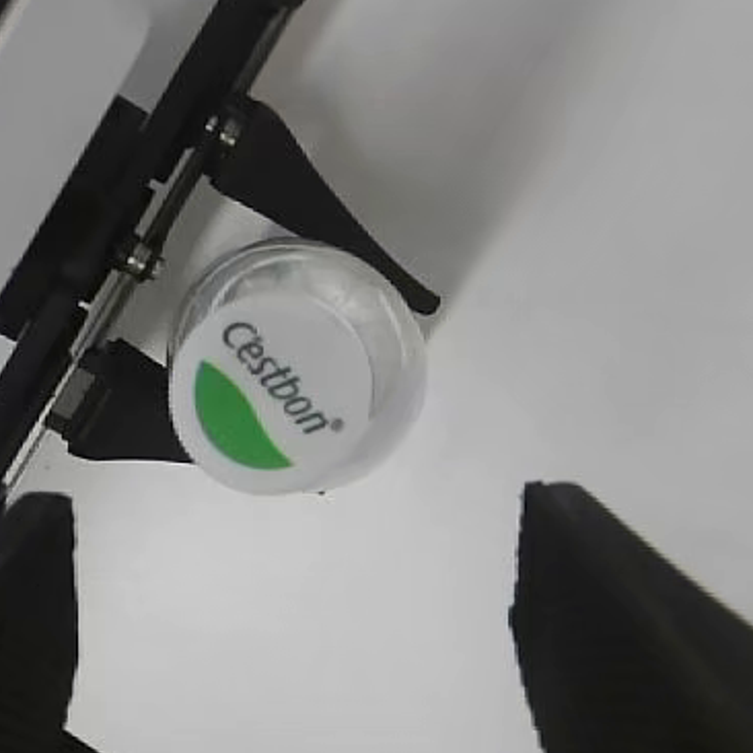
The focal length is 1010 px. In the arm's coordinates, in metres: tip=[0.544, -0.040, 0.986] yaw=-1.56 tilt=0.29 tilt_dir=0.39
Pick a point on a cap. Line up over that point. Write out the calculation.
Cap: at (287, 396)
Spot straight below the gripper: (312, 502)
Gap right in the picture: about -0.004 m
Gap up in the picture: about 0.015 m
Picture right, in the arm's axes = (cos(yaw), sin(yaw)) = (cos(-1.56), sin(-1.56)) = (0.011, -1.000)
Picture up, in the arm's axes = (-sin(yaw), cos(yaw)) = (1.000, 0.011)
Move = gap right * picture right + gap up * picture up = -0.004 * (0.011, -1.000) + 0.015 * (1.000, 0.011) = (0.015, 0.004) m
Goal = tip + move = (0.544, -0.040) + (0.015, 0.004) = (0.559, -0.036) m
Distance to move = sqrt(0.015^2 + 0.004^2) = 0.016 m
Lined up to begin with (within 0.02 m)? 0.016 < 0.02, so yes
